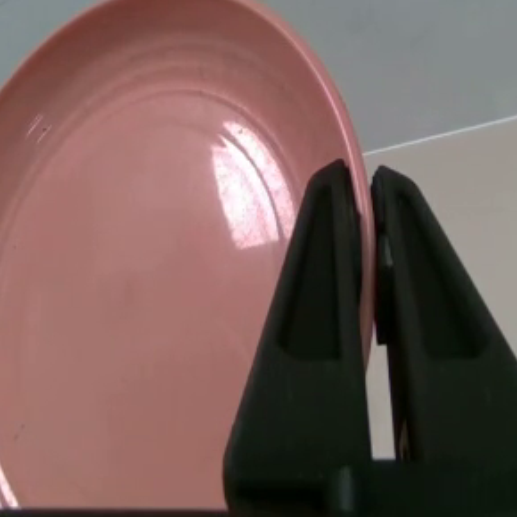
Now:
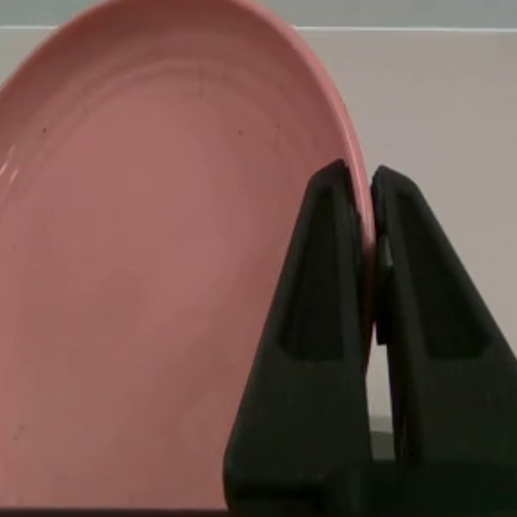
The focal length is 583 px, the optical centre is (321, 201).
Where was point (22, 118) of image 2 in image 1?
moved
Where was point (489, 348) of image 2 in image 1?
on the gripper
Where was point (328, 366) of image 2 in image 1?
on the gripper
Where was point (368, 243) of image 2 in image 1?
on the gripper
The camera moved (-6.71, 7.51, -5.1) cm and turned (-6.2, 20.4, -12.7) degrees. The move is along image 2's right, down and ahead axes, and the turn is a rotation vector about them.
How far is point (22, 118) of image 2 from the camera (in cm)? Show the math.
Match in image 1: it moved, so can't triangulate
Estimated depth ≈ 17.9 cm
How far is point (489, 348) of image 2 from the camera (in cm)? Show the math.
Match in image 1: it moves with the camera, so can't triangulate
Estimated depth ≈ 7.7 cm
